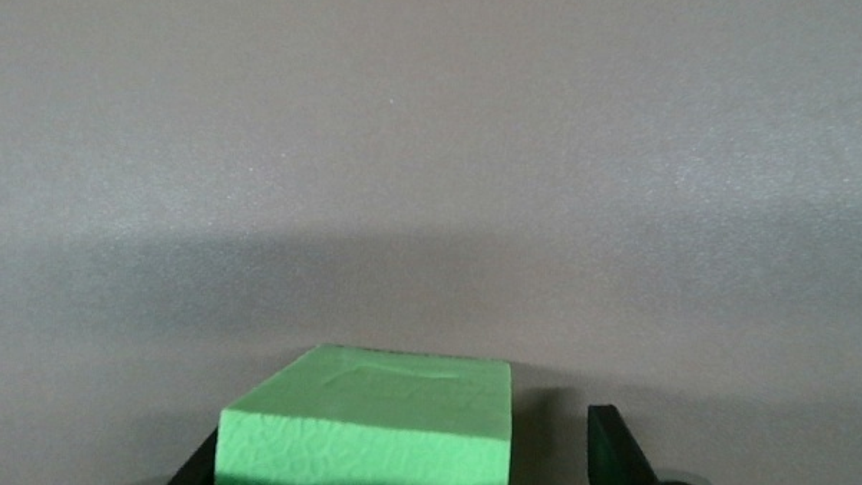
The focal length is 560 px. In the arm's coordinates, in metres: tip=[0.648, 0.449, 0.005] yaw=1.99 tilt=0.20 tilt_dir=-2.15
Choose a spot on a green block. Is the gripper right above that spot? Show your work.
Green block: at (362, 452)
Spot straight below the gripper: (425, 413)
Offset right in the image: about -0.004 m
Offset up in the image: about 0.009 m (as if seen from straight overhead; perspective puts the point's pixel below the landing spot)
Image right, in the arm's axes = (cos(yaw), sin(yaw)) = (cos(1.99), sin(1.99)) = (-0.407, 0.913)
Image up, in the arm's axes = (-sin(yaw), cos(yaw)) = (-0.913, -0.407)
Move = offset right * image right + offset up * image up = -0.004 * (-0.407, 0.913) + 0.009 * (-0.913, -0.407) = (-0.007, -0.007) m
New position = tip + move = (0.648, 0.449) + (-0.007, -0.007) = (0.641, 0.442) m
Length of the move = sqrt((-0.007)^2 + (-0.007)^2) = 0.010 m
Lined up (within 0.02 m)? 0.010 < 0.02, so yes
